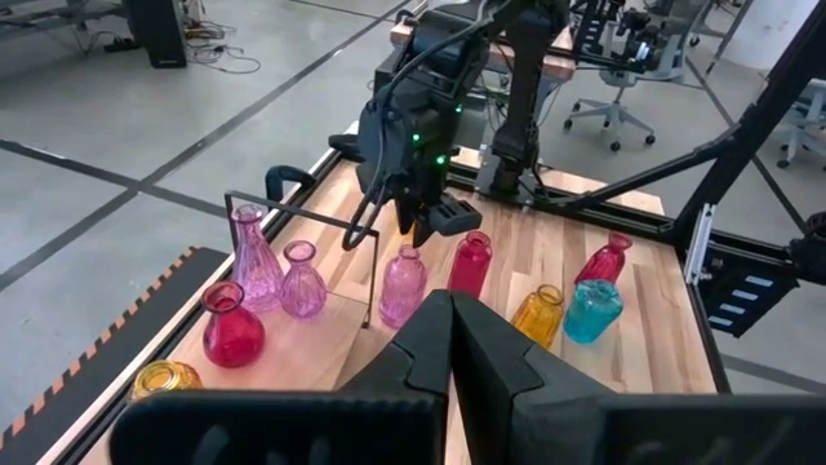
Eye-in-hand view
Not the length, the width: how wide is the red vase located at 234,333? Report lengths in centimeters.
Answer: 5.8cm
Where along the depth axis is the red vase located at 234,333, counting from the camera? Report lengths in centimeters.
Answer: 46.2cm
